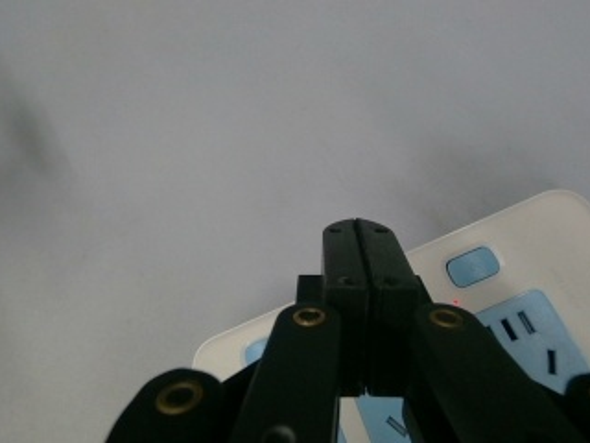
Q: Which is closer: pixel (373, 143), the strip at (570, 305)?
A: The strip at (570, 305).
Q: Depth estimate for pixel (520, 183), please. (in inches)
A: 7.1 in.
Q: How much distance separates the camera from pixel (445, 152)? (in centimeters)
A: 19.6 cm.
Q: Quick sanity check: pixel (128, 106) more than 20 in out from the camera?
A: No.
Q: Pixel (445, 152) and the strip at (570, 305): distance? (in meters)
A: 0.092 m.
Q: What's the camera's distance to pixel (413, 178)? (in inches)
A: 7.7 in.
